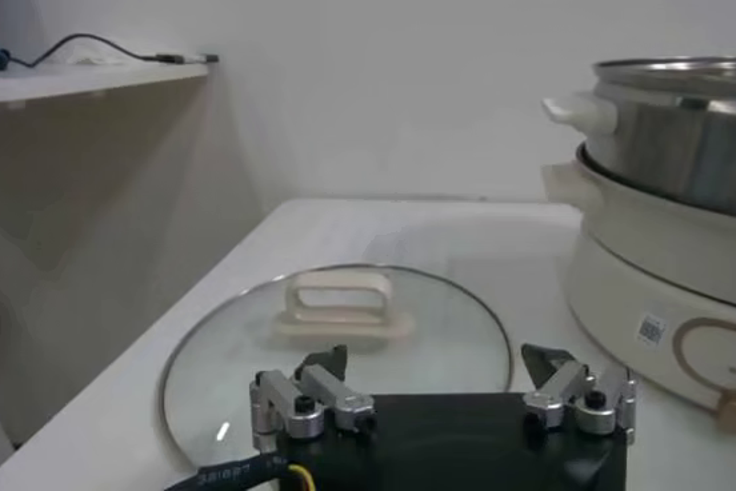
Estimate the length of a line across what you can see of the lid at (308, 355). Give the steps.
Real span ≈ 28.7 cm
Edges: (160, 393), (488, 309)
Span in pixels = √((488 − 160)² + (393 − 309)²) = 339 px
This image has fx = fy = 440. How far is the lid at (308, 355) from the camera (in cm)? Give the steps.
Depth = focal length × real span / span in pixels = 440 × 28.7 / 339 = 37.3 cm
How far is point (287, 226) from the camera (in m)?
0.628
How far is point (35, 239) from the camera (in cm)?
80.4
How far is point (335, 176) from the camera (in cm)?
71.3
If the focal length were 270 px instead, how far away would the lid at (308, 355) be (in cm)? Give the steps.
Depth = focal length × real span / span in pixels = 270 × 28.7 / 339 = 22.9 cm
